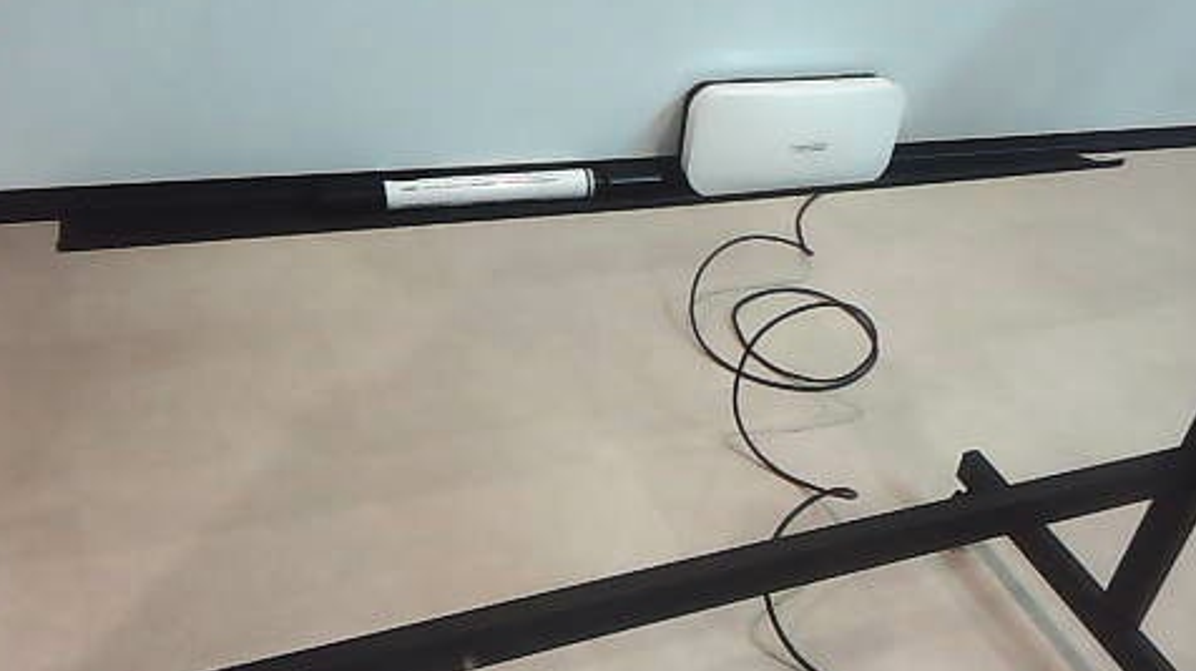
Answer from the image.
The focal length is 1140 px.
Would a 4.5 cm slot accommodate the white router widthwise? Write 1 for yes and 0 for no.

0

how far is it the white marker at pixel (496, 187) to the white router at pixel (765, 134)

14.7 cm

